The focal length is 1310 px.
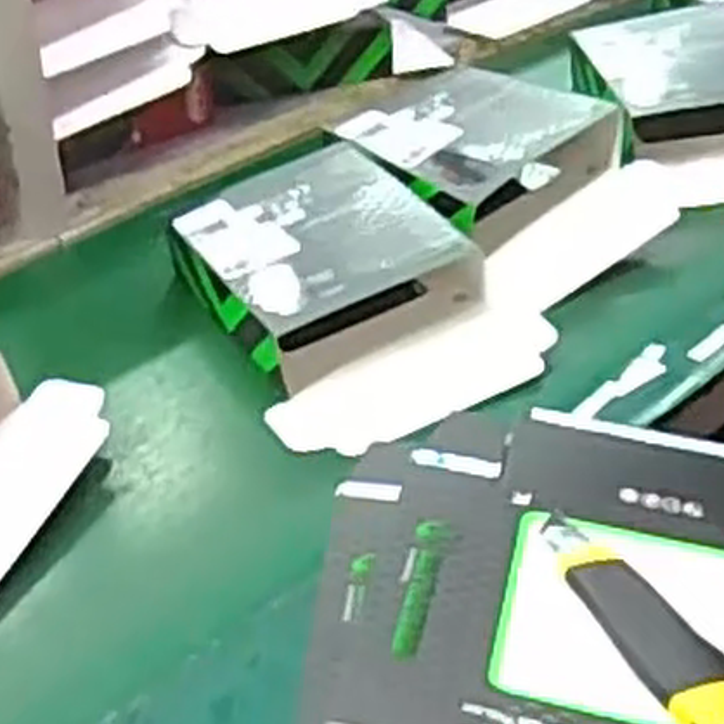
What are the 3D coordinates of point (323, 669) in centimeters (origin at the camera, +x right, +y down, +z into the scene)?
(-1.9, 14.5, 62.4)

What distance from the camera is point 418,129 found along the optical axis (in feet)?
3.415

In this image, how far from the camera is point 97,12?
1.096m

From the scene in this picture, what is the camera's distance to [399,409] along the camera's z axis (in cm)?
84.7

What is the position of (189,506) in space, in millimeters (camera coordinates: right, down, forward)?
(-103, 86, 783)

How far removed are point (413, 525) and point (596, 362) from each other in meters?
0.240

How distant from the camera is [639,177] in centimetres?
102.6

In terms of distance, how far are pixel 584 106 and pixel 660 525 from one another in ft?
1.386

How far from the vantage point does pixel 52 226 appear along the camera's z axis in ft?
3.411

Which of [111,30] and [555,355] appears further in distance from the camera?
[111,30]

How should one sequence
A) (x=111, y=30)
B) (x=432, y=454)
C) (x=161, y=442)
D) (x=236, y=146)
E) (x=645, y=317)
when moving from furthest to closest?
(x=236, y=146), (x=111, y=30), (x=645, y=317), (x=161, y=442), (x=432, y=454)

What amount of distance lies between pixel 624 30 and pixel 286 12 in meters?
0.312

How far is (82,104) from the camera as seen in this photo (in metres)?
1.038

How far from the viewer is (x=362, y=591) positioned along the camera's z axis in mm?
662

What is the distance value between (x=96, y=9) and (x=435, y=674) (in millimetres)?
703

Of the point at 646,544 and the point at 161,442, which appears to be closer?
the point at 646,544

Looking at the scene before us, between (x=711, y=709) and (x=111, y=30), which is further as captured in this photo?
(x=111, y=30)

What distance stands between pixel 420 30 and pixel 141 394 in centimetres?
66.6

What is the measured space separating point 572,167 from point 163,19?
356mm

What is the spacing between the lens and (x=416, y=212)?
90.8 cm

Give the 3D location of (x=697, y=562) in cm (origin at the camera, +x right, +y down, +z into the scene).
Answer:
(17.2, 10.2, 67.8)

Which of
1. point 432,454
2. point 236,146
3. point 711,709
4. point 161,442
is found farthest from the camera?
point 236,146

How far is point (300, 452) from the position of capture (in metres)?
0.829
